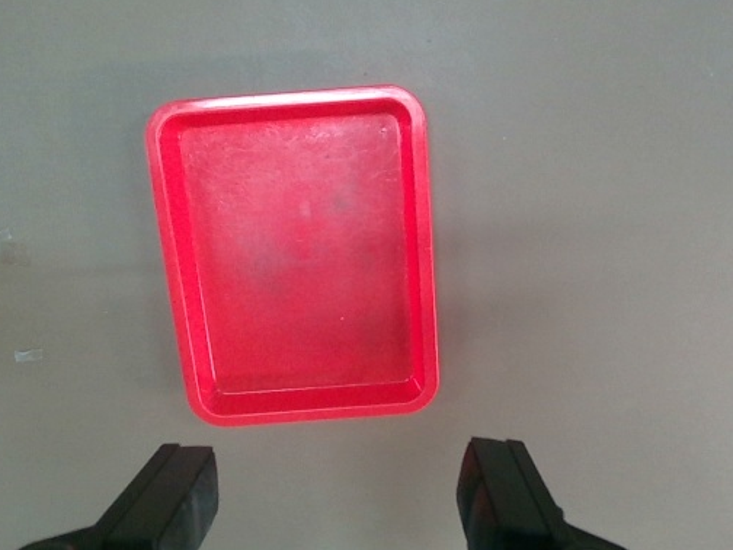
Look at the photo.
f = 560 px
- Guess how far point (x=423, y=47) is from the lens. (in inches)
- 21 in
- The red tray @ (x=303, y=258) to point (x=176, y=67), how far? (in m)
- 0.22 m
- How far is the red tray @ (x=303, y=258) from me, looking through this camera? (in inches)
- 23 in
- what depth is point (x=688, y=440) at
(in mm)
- 634 mm
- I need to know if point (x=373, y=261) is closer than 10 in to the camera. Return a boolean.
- false
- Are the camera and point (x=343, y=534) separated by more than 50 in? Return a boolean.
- false
